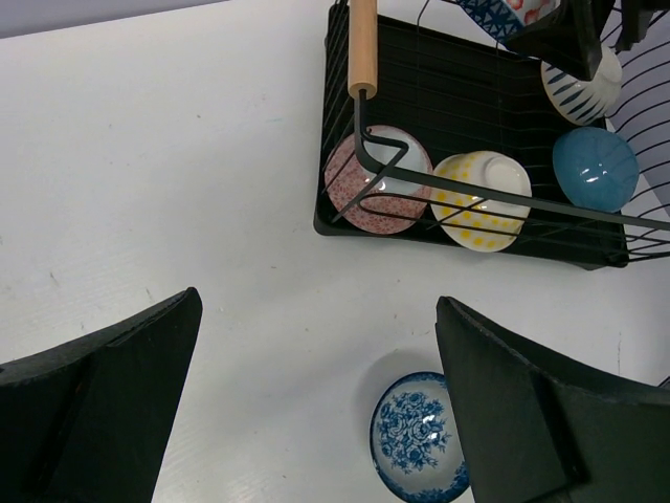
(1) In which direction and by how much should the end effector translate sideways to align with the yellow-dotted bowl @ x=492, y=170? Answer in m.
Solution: right: 0.167 metres
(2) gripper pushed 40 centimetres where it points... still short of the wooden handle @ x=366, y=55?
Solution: no
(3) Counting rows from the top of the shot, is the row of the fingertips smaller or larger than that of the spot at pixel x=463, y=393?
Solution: smaller
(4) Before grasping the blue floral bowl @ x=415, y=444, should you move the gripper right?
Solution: yes
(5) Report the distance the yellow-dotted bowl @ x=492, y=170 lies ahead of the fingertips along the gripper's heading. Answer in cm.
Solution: 25.6 centimetres
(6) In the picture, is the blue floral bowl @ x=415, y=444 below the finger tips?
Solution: yes
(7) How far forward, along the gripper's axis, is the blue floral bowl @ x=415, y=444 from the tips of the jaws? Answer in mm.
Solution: 37 millimetres
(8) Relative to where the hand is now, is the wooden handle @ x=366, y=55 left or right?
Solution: right
